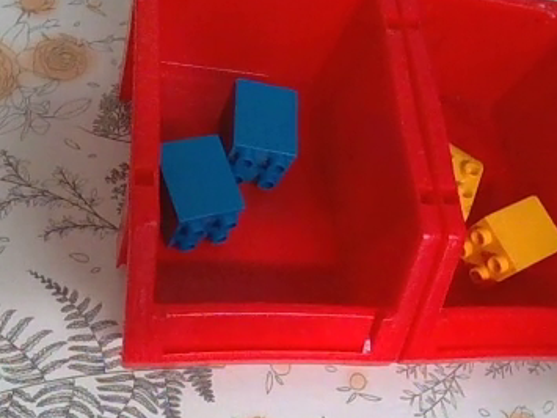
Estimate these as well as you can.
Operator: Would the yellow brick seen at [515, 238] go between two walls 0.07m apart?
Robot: yep
